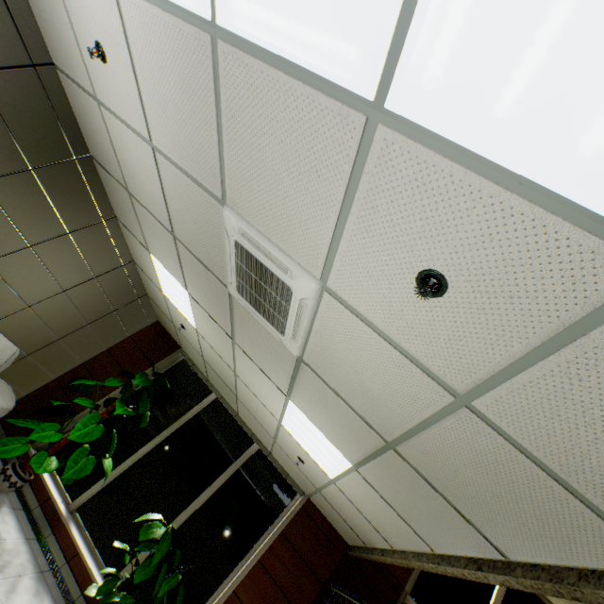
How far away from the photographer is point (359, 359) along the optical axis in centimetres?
205

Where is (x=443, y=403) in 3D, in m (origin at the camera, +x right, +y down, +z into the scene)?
(0.79, 0.57, 1.69)

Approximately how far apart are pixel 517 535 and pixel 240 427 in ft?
17.1

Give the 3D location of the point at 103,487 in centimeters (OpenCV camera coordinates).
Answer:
(-347, 324, 528)

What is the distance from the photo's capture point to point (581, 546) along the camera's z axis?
1509 mm

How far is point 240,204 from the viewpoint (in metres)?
2.10

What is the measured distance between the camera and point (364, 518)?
12.4ft

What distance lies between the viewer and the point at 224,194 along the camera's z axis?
7.26ft

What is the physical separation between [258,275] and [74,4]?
98.2 inches

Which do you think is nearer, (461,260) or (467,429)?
(461,260)

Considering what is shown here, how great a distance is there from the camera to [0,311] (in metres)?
4.50

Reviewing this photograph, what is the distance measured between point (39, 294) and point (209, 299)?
3.23 metres

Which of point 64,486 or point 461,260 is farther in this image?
point 64,486

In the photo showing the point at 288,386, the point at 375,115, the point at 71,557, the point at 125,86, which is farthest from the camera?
the point at 71,557

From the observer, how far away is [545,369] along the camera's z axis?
117cm

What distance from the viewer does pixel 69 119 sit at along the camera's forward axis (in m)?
3.67

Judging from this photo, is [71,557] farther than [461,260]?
Yes

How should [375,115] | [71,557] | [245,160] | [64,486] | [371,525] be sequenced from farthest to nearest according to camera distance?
1. [64,486]
2. [71,557]
3. [371,525]
4. [245,160]
5. [375,115]

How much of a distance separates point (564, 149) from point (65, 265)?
5955mm

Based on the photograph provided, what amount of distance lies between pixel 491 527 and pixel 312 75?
2.77m

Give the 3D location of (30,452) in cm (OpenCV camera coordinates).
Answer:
(-466, 259, 519)

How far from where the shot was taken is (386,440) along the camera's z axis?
2.38 meters

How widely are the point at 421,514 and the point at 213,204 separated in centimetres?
312
